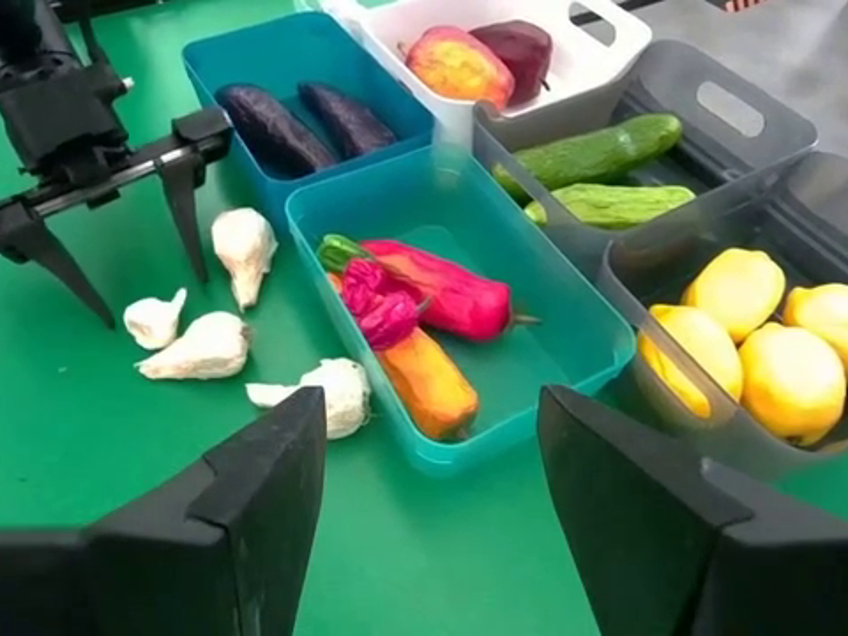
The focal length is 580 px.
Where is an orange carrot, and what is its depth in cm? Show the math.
Location: (421, 384)
Edge pixels: (403, 342), (460, 431)
Span in pixels = sqrt((460 - 403)^2 + (431 - 342)^2) = 106 px
Real span ≈ 5.7 cm
Distance = focal length * real span / span in pixels = 580 * 5.7 / 106 = 31.2 cm
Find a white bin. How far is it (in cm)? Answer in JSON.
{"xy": [527, 52], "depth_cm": 46.2}
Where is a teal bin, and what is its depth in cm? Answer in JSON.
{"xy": [527, 382], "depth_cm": 34.3}
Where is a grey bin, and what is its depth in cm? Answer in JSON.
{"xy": [702, 131], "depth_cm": 43.0}
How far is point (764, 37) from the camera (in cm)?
206.9
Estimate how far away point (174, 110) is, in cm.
50.8
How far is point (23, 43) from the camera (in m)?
0.316
